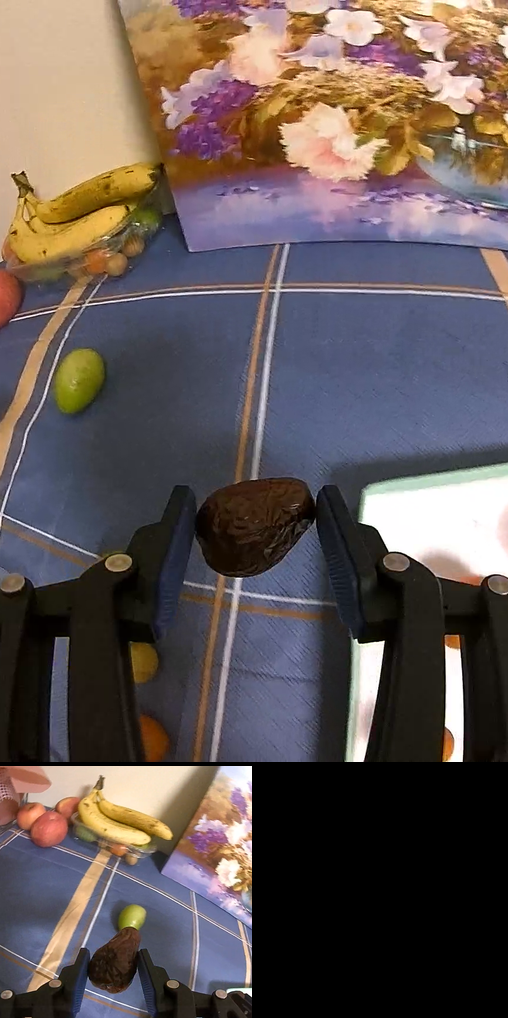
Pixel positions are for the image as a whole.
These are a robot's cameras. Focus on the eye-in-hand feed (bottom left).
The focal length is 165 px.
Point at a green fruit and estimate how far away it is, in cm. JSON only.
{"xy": [132, 916], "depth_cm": 23.4}
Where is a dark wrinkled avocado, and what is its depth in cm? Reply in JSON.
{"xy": [115, 961], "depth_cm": 9.8}
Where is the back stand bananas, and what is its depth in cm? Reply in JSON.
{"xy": [122, 821], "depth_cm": 30.9}
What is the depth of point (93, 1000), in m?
0.18
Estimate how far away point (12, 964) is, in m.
0.17
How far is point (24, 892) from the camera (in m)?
0.23
